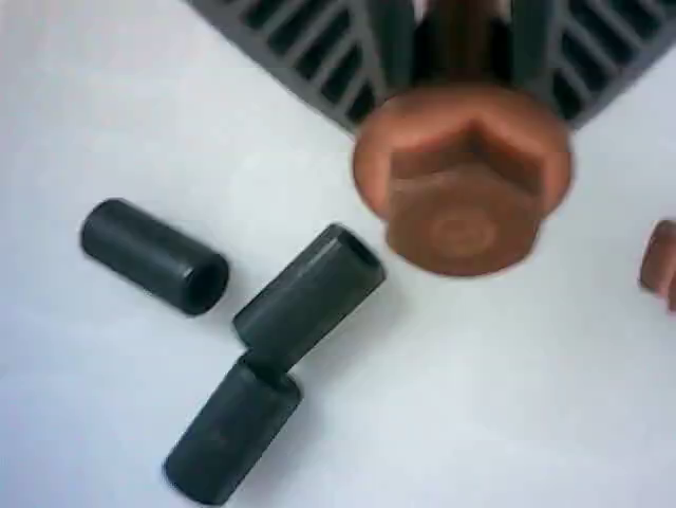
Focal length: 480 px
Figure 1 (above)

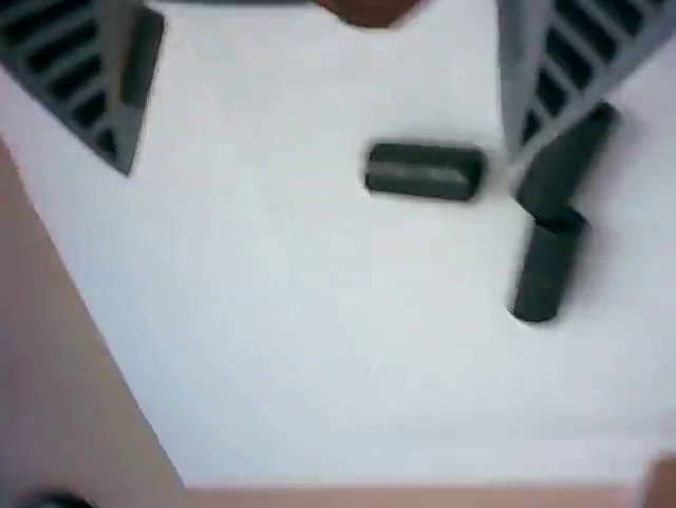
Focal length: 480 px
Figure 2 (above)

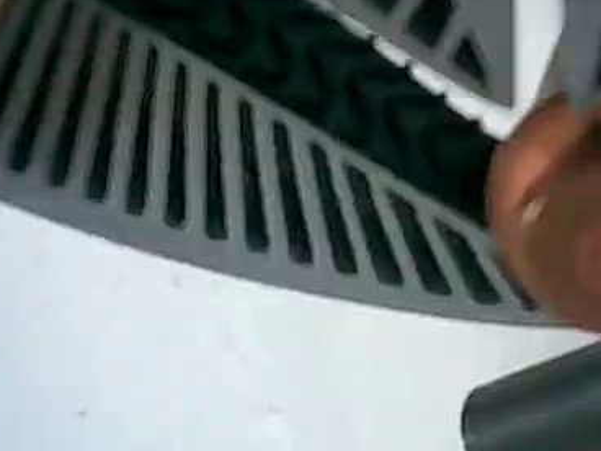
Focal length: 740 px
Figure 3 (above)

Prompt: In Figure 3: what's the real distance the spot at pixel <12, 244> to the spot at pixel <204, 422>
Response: around 75 mm

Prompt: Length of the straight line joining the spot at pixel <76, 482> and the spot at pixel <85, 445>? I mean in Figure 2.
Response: around 15 mm

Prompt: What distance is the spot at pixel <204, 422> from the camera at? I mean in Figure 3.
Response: around 214 mm

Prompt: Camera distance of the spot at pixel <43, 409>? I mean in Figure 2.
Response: around 217 mm

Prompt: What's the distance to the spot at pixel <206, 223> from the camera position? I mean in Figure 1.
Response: around 214 mm

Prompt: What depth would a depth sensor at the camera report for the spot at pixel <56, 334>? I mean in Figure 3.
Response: around 208 mm

